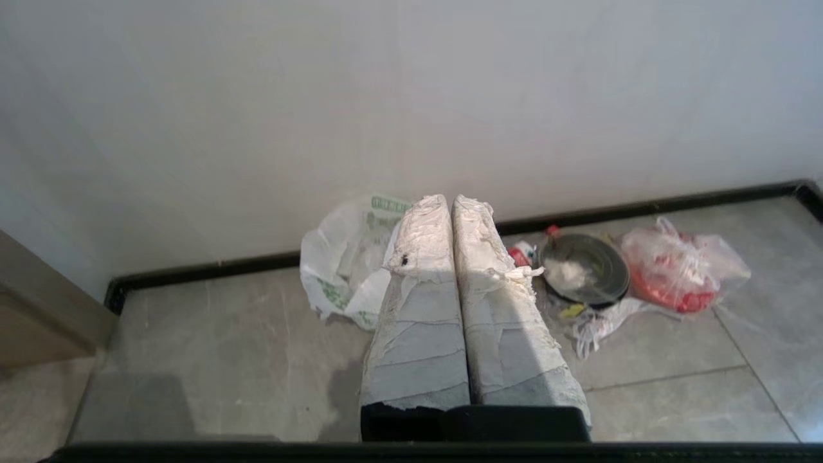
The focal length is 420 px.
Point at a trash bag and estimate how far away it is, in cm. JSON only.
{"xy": [347, 248], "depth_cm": 77.3}
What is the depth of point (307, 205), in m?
0.813
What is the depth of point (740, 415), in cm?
71.5
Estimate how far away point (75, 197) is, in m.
0.713
